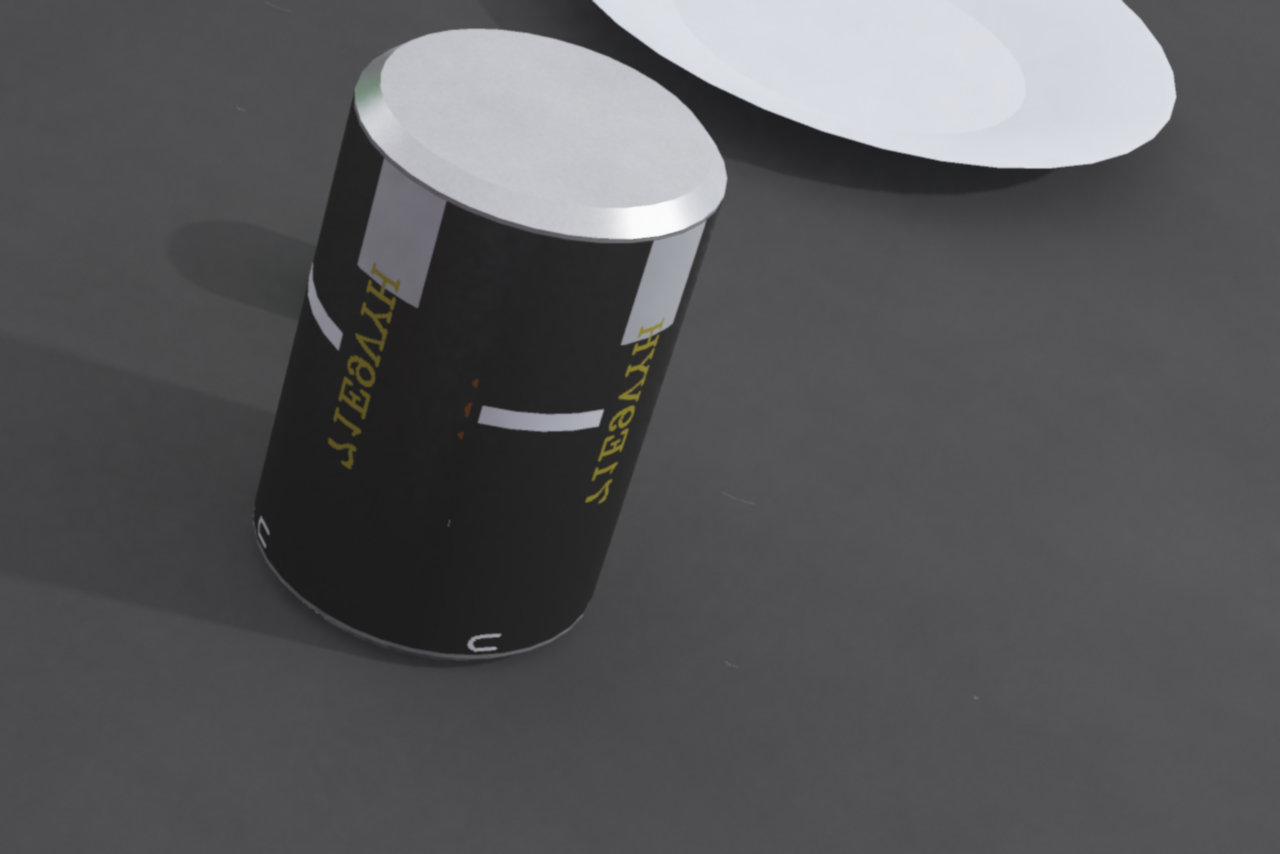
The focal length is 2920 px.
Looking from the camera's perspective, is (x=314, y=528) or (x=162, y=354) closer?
(x=314, y=528)

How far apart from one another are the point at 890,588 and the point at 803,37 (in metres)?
0.266

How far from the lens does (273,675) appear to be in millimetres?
577

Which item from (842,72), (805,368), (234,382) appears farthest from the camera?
(842,72)

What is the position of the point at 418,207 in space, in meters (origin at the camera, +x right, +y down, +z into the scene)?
(-0.041, -0.041, 0.539)

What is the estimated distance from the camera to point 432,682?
1.931 ft

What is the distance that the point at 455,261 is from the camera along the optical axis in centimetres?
54.0

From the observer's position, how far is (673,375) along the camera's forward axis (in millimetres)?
708

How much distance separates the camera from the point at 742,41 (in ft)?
2.829

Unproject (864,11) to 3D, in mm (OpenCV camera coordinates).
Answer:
(69, -129, 903)

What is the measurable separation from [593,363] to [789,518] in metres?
0.128

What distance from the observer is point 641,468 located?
0.671 m

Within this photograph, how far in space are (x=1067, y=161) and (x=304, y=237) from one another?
23.0 centimetres

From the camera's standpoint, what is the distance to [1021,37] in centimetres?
91.3

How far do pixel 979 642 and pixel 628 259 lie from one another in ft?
0.509

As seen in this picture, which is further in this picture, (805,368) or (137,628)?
(805,368)

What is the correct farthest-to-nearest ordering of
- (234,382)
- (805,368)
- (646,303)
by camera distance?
(805,368)
(234,382)
(646,303)

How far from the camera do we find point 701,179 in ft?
1.828

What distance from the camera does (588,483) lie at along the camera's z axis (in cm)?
57.7

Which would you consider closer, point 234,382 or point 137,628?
point 137,628

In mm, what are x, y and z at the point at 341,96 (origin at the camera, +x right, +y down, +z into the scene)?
(-80, -88, 778)

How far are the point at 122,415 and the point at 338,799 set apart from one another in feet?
0.403

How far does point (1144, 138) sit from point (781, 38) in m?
0.112
